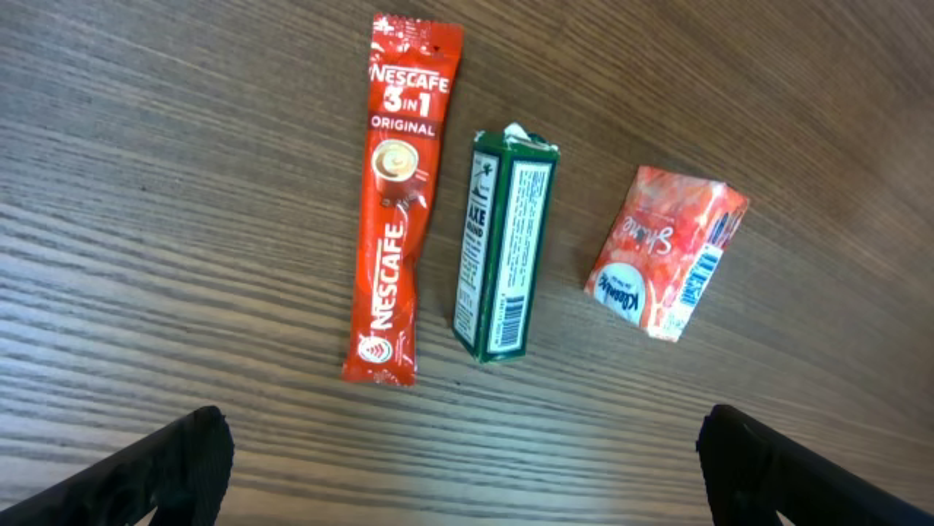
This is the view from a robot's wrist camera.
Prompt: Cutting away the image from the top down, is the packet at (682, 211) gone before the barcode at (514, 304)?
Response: yes

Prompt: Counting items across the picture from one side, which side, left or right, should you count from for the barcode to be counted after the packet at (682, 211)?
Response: right

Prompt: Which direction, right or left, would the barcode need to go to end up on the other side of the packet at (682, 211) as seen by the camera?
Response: right

